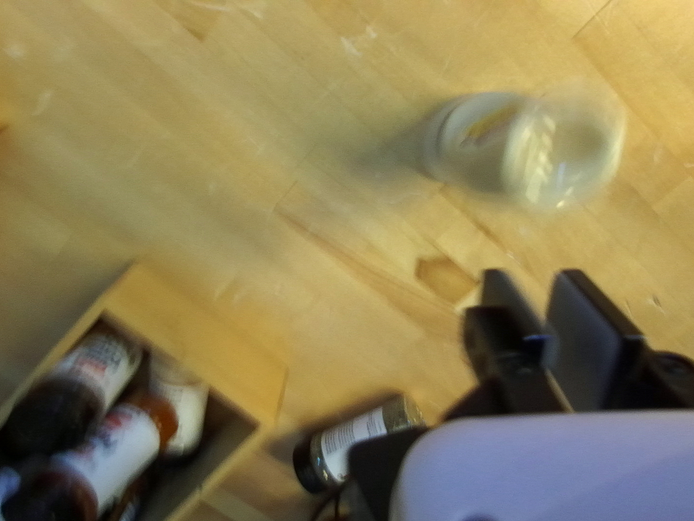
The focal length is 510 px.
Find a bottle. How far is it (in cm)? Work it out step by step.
Location: (321, 453)
Endpoints: (296, 473), (421, 415)
Apparent size = √((421 - 296)² + (473 - 415)²) = 138 px
Real size ≈ 11.0 cm
Distance from the camera = focal length × real size / apparent size = 510 × 11.0 / 138 = 40.7 cm
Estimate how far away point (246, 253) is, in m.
0.364
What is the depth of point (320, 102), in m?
0.311
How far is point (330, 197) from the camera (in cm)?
34.0
